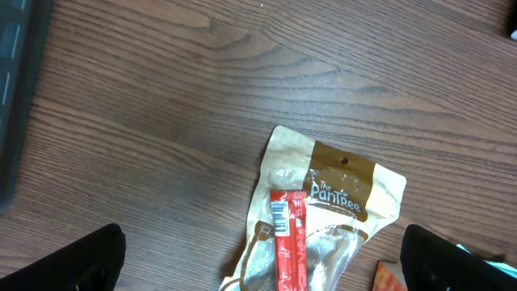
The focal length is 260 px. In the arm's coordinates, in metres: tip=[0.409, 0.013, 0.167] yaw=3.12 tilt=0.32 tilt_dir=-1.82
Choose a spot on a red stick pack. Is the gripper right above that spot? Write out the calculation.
Red stick pack: at (287, 200)
Spot straight below the gripper: (245, 156)
Error right in the picture ≈ 0.039 m
Error up in the picture ≈ -0.036 m
Picture right, in the arm's axes = (cos(yaw), sin(yaw)) = (cos(3.12), sin(3.12)) = (-1.000, 0.022)
Picture up, in the arm's axes = (-sin(yaw), cos(yaw)) = (-0.022, -1.000)
Move = error right × picture right + error up × picture up = 0.039 × (-1.000, 0.022) + (-0.036) × (-0.022, -1.000) = (-0.038, 0.037) m
Target = tip + move = (0.409, 0.013) + (-0.038, 0.037) = (0.371, 0.050) m
Distance to move = √((-0.038)² + 0.037²) = 0.053 m
Lined up (within 0.02 m)? 0.053 ≥ 0.02, so no
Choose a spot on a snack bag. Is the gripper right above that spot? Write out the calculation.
Snack bag: at (352, 188)
Spot straight below the gripper: (245, 156)
Error right in the picture ≈ 0.104 m
Error up in the picture ≈ -0.029 m
Picture right, in the arm's axes = (cos(yaw), sin(yaw)) = (cos(3.12), sin(3.12)) = (-1.000, 0.022)
Picture up, in the arm's axes = (-sin(yaw), cos(yaw)) = (-0.022, -1.000)
Move = error right × picture right + error up × picture up = 0.104 × (-1.000, 0.022) + (-0.029) × (-0.022, -1.000) = (-0.103, 0.031) m
Target = tip + move = (0.409, 0.013) + (-0.103, 0.031) = (0.306, 0.044) m
Distance to move = √((-0.103)² + 0.031²) = 0.108 m
Lined up (within 0.02 m)? 0.108 ≥ 0.02, so no
